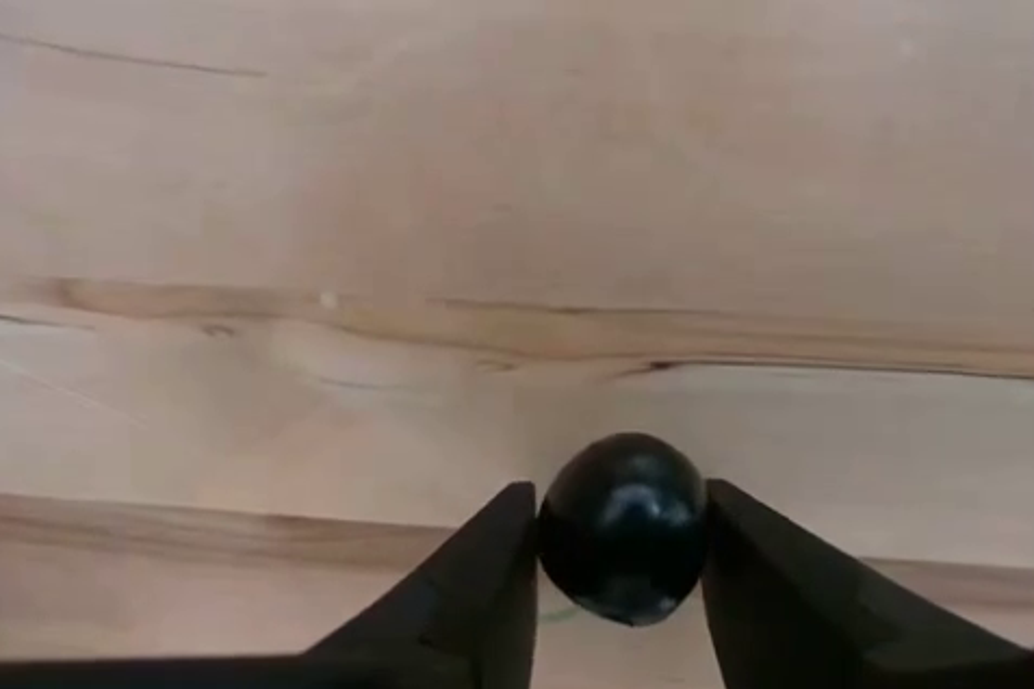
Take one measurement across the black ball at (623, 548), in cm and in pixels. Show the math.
True size ≈ 2.5 cm
Edge pixels: (623, 434), (623, 622)
Size in the image = 622 - 434 = 188 px
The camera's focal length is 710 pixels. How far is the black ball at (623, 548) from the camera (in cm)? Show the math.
Depth = focal length · true size / size in the image = 710 · 2.5 / 188 = 9.4 cm
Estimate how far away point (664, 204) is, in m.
0.088
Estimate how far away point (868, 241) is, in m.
0.090
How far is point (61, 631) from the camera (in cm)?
14.9
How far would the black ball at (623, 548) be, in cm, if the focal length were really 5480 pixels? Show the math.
Depth = focal length · true size / size in the image = 5480 · 2.5 / 188 = 72.9 cm
